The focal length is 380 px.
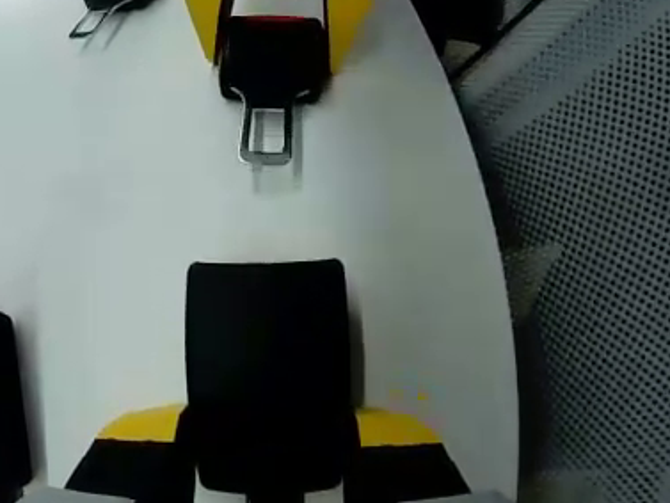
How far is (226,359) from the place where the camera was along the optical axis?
3.91 inches

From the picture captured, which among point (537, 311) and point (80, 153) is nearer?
point (80, 153)

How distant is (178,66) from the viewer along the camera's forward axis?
16.8cm

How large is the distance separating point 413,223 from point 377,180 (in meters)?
0.02

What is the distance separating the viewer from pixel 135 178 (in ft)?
0.47

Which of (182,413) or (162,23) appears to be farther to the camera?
(162,23)

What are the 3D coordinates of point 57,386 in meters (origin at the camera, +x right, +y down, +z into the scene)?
(-0.105, 0.056, 0.111)

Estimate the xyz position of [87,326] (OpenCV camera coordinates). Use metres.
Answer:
(-0.094, 0.031, 0.121)

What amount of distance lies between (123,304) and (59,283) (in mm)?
32

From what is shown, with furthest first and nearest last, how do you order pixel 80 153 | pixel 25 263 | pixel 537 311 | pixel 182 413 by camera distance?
pixel 537 311, pixel 80 153, pixel 25 263, pixel 182 413

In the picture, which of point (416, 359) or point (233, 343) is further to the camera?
point (416, 359)

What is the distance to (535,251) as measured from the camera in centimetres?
17.0

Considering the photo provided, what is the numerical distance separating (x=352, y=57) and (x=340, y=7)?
4.1 cm

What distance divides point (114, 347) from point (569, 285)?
0.20 meters

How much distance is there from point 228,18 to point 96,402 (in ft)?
0.60

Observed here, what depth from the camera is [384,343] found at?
0.14 metres

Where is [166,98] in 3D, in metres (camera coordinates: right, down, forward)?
(-0.081, -0.075, 0.160)

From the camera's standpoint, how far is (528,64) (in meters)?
0.16

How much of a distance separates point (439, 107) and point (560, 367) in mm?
143

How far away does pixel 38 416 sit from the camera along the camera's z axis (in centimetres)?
10.5

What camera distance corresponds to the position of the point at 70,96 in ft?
0.50

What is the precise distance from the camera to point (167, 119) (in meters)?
0.16

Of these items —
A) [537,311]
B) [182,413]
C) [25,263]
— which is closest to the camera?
[182,413]
